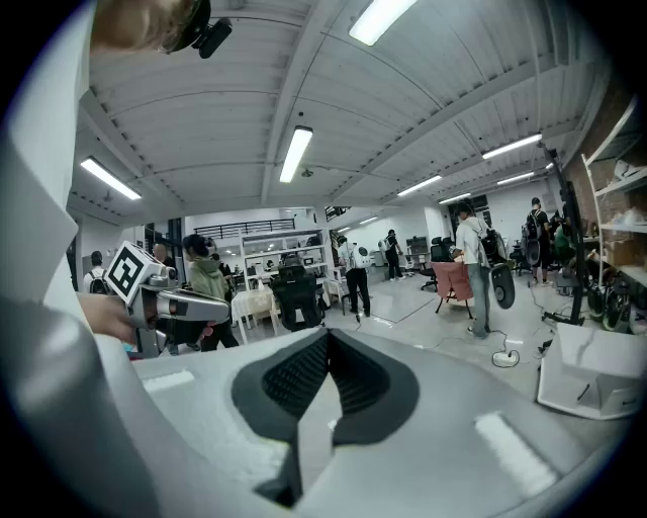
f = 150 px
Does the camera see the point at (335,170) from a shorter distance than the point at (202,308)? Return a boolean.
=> False
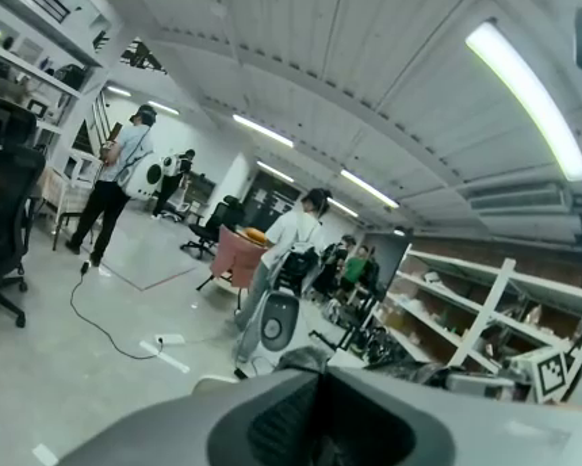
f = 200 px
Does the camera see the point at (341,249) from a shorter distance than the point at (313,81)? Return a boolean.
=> False
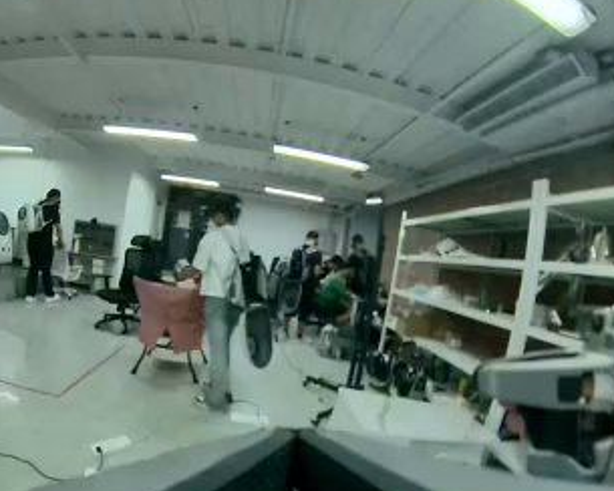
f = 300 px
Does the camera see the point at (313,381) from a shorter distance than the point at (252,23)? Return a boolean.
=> False
